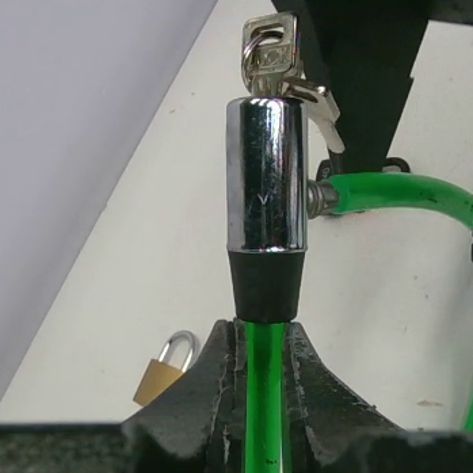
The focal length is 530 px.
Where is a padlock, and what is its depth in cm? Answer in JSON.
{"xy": [160, 374], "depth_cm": 44.2}
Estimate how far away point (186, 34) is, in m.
0.73
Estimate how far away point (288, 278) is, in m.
0.14
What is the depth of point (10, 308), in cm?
62.3
